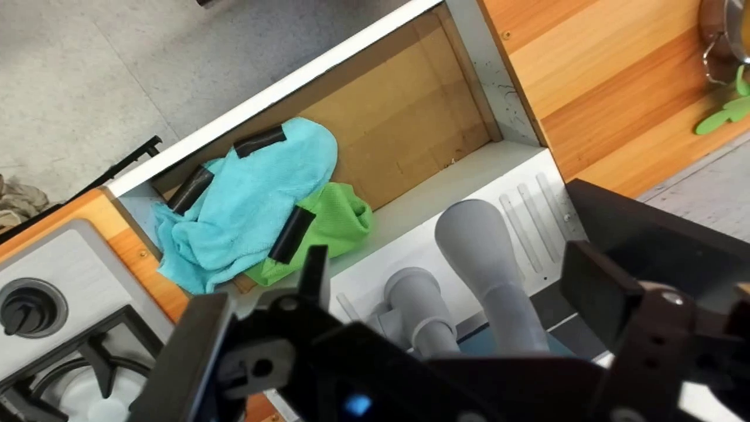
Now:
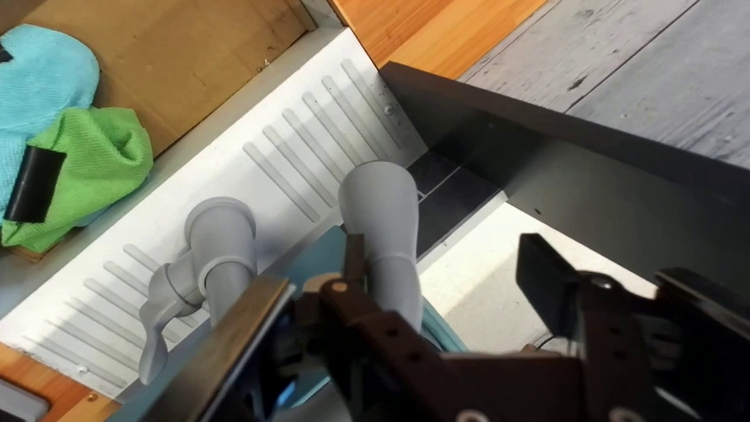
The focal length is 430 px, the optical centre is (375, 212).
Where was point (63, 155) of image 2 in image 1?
[314, 215]
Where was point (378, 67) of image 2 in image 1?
[566, 181]
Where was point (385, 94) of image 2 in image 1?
[566, 204]
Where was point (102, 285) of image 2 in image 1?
hidden
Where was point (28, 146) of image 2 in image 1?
[296, 206]
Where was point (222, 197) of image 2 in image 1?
[418, 268]
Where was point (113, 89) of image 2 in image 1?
[338, 168]
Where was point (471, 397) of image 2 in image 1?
on the gripper
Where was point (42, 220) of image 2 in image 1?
[288, 262]
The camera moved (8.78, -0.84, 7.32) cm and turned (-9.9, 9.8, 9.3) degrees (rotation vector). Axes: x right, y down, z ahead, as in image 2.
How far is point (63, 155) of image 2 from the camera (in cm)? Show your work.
Match in image 1: (314, 215)
Lens distortion: small
Without the rotation = (314, 215) rotated by (9.9, -9.8, -9.3) degrees = (230, 155)
Shift in x = 230 - 63 = 167 px
Pixels from centre = 230 - 375 = -145 px
Depth = (focal length * move right - pixels from centre * move ahead) / shift = (430 * 8.78 - (-145) * 7.32) / 167 = (3775.4 - (-1061.4)) / 167 = 4836.8 / 167 = 29.0 cm
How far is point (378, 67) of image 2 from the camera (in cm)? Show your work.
Match in image 1: (566, 181)
Lens distortion: small
Without the rotation = (566, 181) rotated by (9.9, -9.8, -9.3) degrees = (475, 85)
Shift in x = 475 - 378 = 97 px
Pixels from centre = 475 - 375 = 100 px
Depth = (focal length * move right - pixels from centre * move ahead) / shift = (430 * 8.78 - 100 * 7.32) / 97 = (3775.4 - 732) / 97 = 3043.4 / 97 = 31.4 cm
